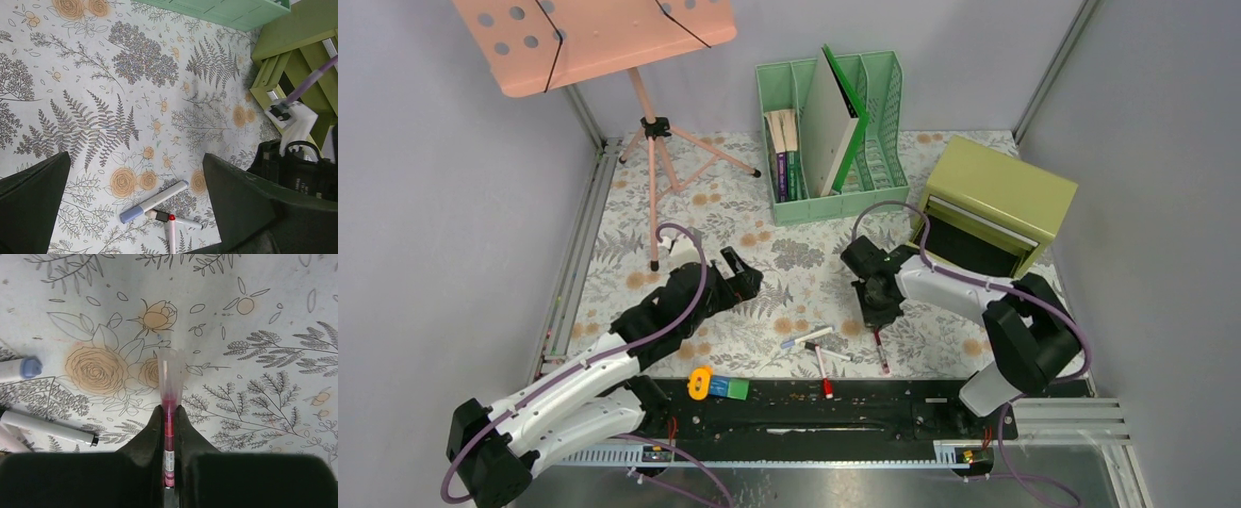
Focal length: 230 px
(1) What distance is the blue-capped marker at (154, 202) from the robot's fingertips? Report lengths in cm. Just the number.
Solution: 19
